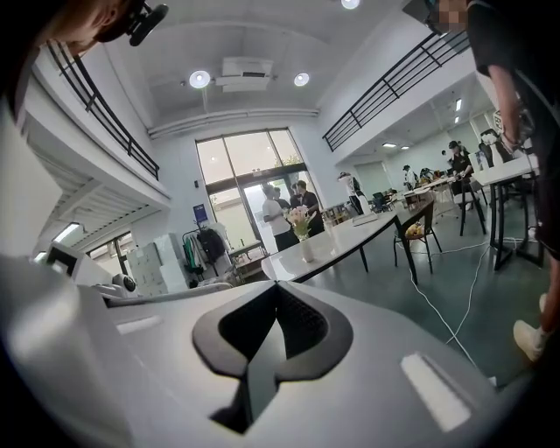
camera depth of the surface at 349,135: 3.67 meters
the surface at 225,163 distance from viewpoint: 3.72 meters
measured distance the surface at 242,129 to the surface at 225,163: 1.44 meters
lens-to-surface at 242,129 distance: 3.97 meters
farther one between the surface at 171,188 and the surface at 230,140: the surface at 230,140
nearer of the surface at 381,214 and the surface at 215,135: the surface at 381,214
